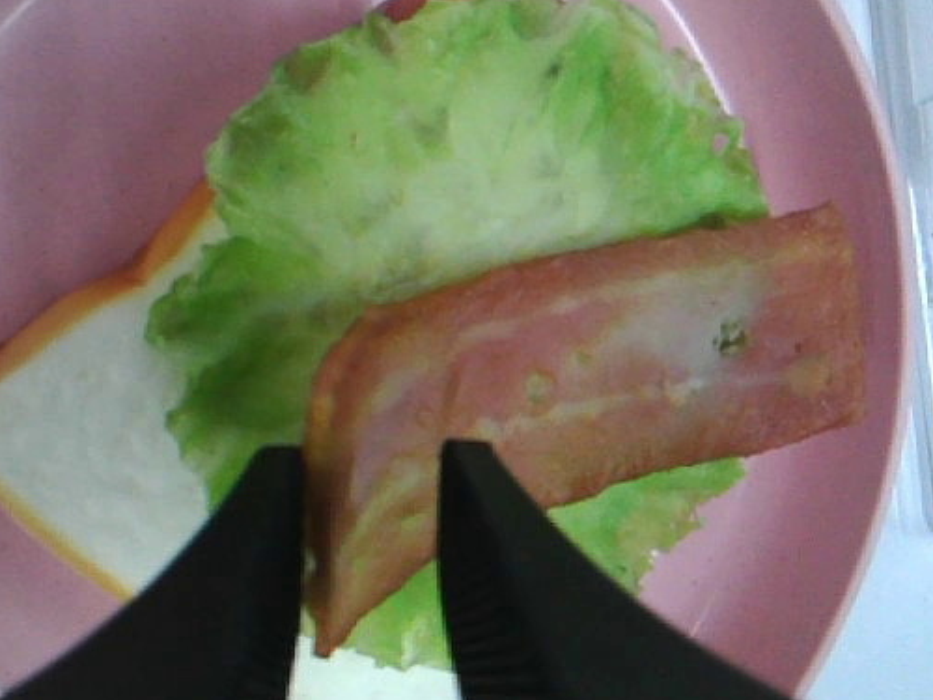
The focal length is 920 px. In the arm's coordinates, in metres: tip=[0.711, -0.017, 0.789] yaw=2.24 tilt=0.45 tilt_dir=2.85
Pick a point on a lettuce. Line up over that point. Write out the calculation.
Lettuce: pixel (456, 140)
Going straight down, the gripper lands at: (364, 506)
Error right in the picture ≈ 0.026 m
Error up in the picture ≈ 0.049 m
Picture right, in the arm's axes = (cos(yaw), sin(yaw)) = (cos(2.24), sin(2.24)) = (-0.620, 0.784)
Picture up, in the arm's axes = (-sin(yaw), cos(yaw)) = (-0.784, -0.620)
Move = error right × picture right + error up × picture up = 0.026 × (-0.620, 0.784) + 0.049 × (-0.784, -0.620) = (-0.055, -0.010) m
New position = tip + move = (0.711, -0.017) + (-0.055, -0.010) = (0.656, -0.027) m
Length of the move = √((-0.055)² + (-0.010)²) = 0.056 m
Already lined up (within 0.02 m)? 0.056 ≥ 0.02, so no
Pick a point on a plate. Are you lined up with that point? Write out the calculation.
Plate: pixel (17, 64)
Going straight down, the gripper lands at: (364, 506)
Error right in the picture ≈ -0.039 m
Error up in the picture ≈ 0.059 m
Picture right, in the arm's axes = (cos(yaw), sin(yaw)) = (cos(2.24), sin(2.24)) = (-0.620, 0.784)
Picture up, in the arm's axes = (-sin(yaw), cos(yaw)) = (-0.784, -0.620)
Move = error right × picture right + error up × picture up = -0.039 × (-0.620, 0.784) + 0.059 × (-0.784, -0.620) = (-0.022, -0.067) m
New position = tip + move = (0.711, -0.017) + (-0.022, -0.067) = (0.689, -0.084) m
Length of the move = √((-0.022)² + (-0.067)²) = 0.071 m
Lined up (within 0.02 m)? 0.071 ≥ 0.02, so no
